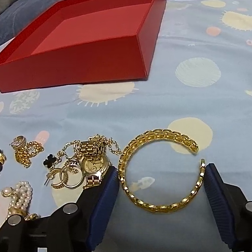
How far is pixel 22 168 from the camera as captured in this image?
16.8cm

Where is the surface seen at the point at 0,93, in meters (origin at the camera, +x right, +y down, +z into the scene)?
(-0.200, -0.046, 0.270)

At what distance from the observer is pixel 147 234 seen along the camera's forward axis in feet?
0.360

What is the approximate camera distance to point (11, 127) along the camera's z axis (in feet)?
0.682

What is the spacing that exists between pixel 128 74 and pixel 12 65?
5.99 inches

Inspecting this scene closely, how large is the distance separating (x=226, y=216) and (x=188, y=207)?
0.045 m

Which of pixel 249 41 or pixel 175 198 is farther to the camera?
pixel 249 41

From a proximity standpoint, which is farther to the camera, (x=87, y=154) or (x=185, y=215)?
(x=87, y=154)

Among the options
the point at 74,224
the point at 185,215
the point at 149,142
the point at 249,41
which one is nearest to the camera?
the point at 74,224

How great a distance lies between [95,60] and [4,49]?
19.4 cm

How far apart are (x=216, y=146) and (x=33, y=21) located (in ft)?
1.228

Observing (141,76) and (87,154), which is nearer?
(87,154)

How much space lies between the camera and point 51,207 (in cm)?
13.7

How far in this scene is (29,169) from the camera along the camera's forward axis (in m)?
0.166

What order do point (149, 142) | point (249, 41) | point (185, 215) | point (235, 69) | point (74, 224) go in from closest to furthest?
point (74, 224) → point (185, 215) → point (149, 142) → point (235, 69) → point (249, 41)

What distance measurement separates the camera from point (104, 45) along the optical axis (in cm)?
17.2

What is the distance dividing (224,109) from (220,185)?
83mm

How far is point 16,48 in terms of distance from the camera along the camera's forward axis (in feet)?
0.946

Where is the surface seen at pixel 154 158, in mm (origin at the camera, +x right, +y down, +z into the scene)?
(20, 23, 141)

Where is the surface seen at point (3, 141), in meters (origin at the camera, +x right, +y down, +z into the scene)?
(-0.142, 0.019, 0.199)

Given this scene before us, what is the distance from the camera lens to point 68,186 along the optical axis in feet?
0.474

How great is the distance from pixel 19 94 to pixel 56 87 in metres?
0.068

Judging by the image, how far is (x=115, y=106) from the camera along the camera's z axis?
182 mm
